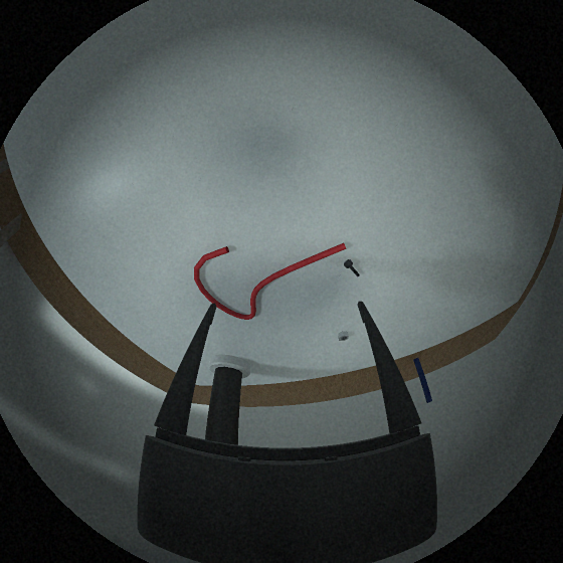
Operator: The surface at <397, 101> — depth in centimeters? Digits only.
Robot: 8.8
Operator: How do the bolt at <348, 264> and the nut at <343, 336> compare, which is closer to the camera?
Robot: bolt
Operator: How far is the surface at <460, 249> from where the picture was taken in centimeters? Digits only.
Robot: 18.3
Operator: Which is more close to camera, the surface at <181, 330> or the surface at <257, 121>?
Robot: surface at <257, 121>
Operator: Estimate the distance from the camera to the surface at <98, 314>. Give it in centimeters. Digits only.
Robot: 170.3
